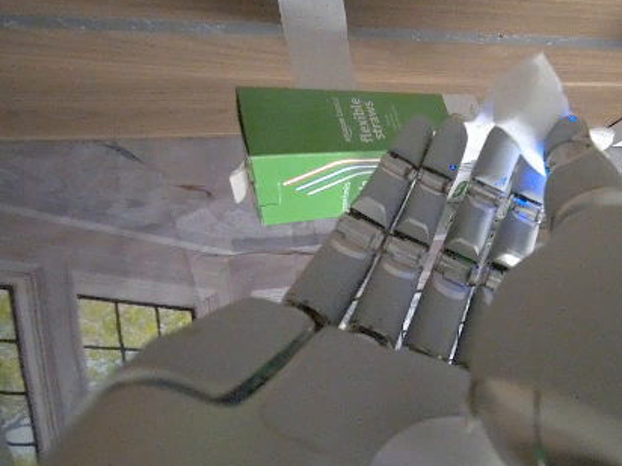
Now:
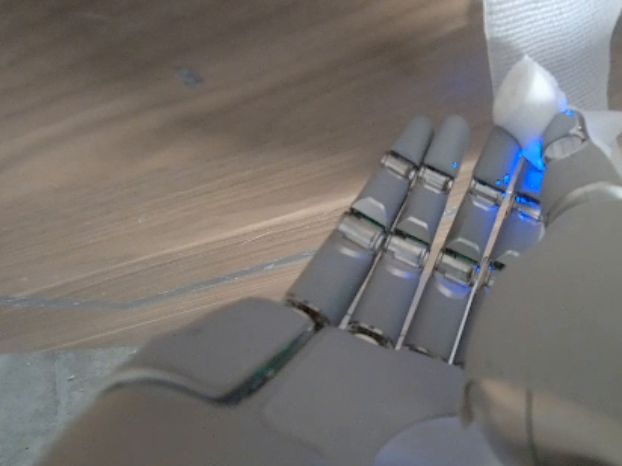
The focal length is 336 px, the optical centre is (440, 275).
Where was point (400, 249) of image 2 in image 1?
moved
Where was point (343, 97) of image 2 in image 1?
out of view
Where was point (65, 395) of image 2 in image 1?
out of view
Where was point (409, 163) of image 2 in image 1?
moved
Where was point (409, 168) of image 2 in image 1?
moved
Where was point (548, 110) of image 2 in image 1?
moved
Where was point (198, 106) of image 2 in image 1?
out of view
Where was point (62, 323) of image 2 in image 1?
out of view
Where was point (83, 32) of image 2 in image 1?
out of view
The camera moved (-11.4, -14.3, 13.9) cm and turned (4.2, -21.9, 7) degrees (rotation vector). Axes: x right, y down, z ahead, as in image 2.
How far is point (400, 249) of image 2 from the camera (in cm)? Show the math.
Match in image 1: it moved, so can't triangulate
Estimated depth ~ 10.8 cm
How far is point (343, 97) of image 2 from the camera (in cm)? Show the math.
Match in image 1: out of view, so can't triangulate
Estimated depth ~ 14.1 cm
